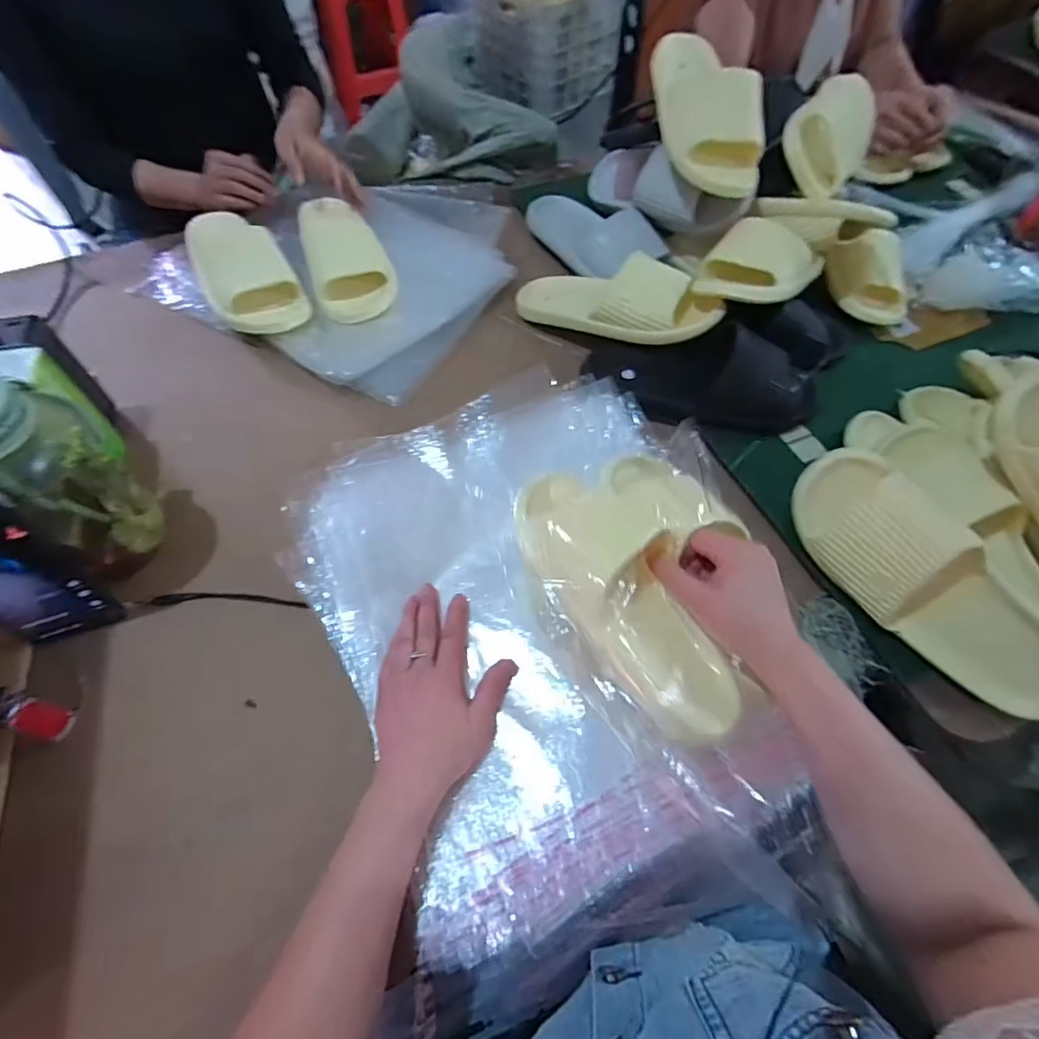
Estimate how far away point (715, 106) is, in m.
0.610
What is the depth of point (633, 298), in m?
0.629
